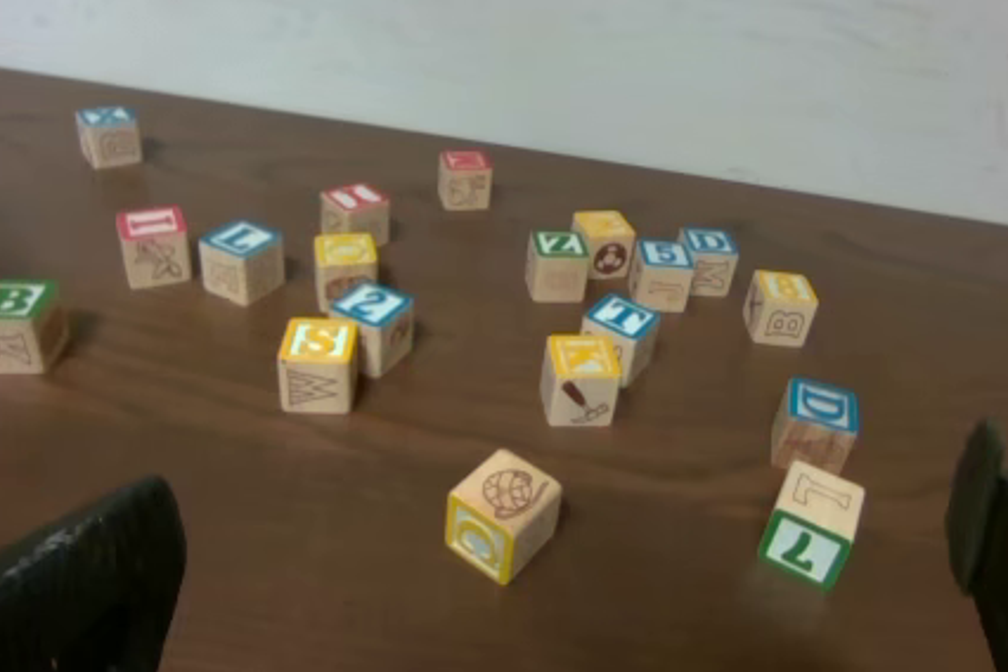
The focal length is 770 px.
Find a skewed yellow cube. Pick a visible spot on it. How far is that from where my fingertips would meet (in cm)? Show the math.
Where the fingertips would meet: at (561, 548), depth ≈ 9.5 cm
Skewed yellow cube: at (505, 498), depth ≈ 27.1 cm
Ahead = object depth - fingertip depth = 27.1 - 9.5 = 17.6 cm
Right of the fingertips ≈ -2.0 cm
Down from the fingertips ≈ 4.7 cm
Distance = √(ahead² + right² + down²) = √(17.6² + (-2.0)² + 4.7²) = 18.3 cm
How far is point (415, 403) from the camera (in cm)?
35.2
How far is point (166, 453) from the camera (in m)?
0.307
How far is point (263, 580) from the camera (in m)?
0.265
